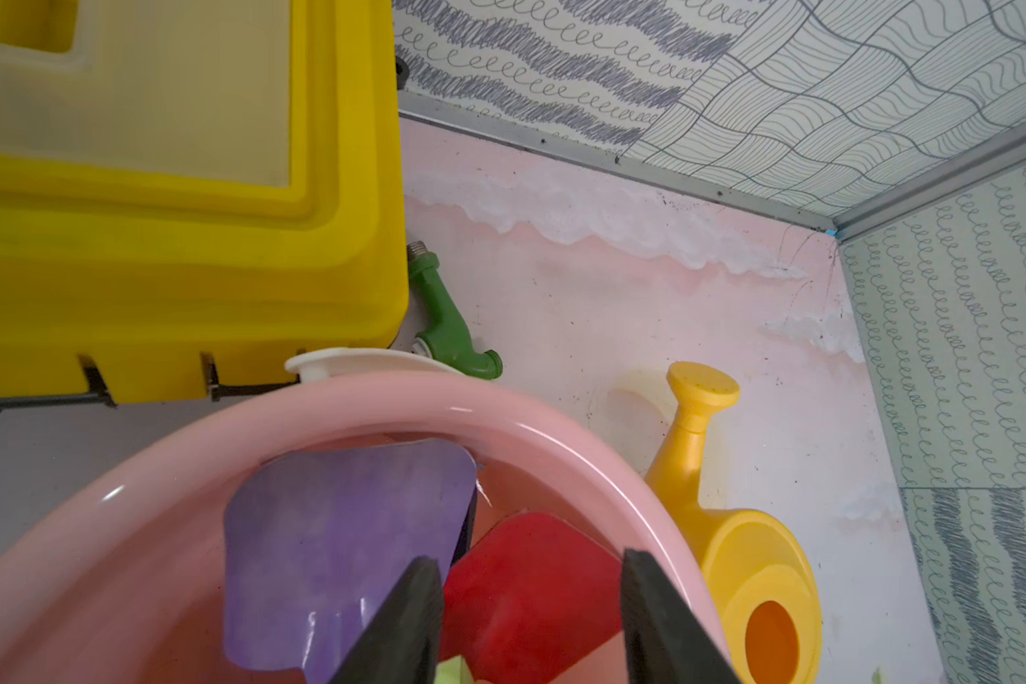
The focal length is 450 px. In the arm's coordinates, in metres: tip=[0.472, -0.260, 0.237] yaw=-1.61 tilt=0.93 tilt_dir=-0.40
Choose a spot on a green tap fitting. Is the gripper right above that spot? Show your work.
Green tap fitting: at (447, 323)
Spot straight below the gripper: (381, 539)
Offset right in the image ≈ 0.025 m
Offset up in the image ≈ 0.129 m
Image right, in the arm's axes = (cos(yaw), sin(yaw)) = (cos(-1.61), sin(-1.61)) = (-0.039, -0.999)
Image up, in the arm's axes = (-sin(yaw), cos(yaw)) = (0.999, -0.039)
Move = offset right × image right + offset up × image up = 0.025 × (-0.039, -0.999) + 0.129 × (0.999, -0.039) = (0.128, -0.030) m
Target = tip + move = (0.472, -0.260) + (0.128, -0.030) = (0.600, -0.290) m
Distance to move = √(0.128² + (-0.030)²) = 0.131 m
Lined up (within 0.02 m)? 0.131 ≥ 0.02, so no
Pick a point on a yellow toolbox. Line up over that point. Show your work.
Yellow toolbox: at (142, 248)
Spot straight below the gripper: (381, 539)
Offset right in the image ≈ -0.092 m
Offset up in the image ≈ 0.070 m
Image right, in the arm's axes = (cos(yaw), sin(yaw)) = (cos(-1.61), sin(-1.61)) = (-0.039, -0.999)
Image up, in the arm's axes = (-sin(yaw), cos(yaw)) = (0.999, -0.039)
Move = offset right × image right + offset up × image up = -0.092 × (-0.039, -0.999) + 0.070 × (0.999, -0.039) = (0.074, 0.089) m
Target = tip + move = (0.472, -0.260) + (0.074, 0.089) = (0.546, -0.171) m
Distance to move = √(0.074² + 0.089²) = 0.116 m
Already lined up (within 0.02 m)? 0.116 ≥ 0.02, so no
